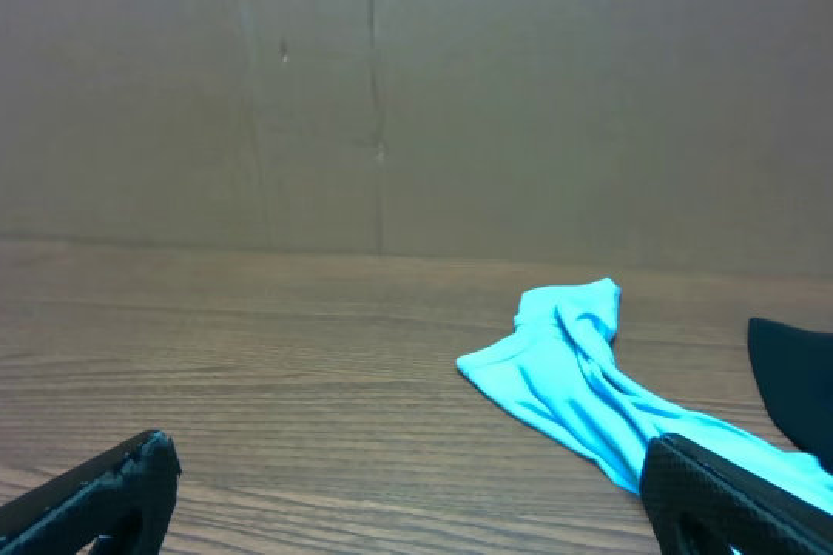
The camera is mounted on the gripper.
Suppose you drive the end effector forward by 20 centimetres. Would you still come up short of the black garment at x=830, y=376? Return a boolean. True
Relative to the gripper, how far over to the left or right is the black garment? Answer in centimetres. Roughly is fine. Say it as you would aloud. Thirty-three centimetres to the right
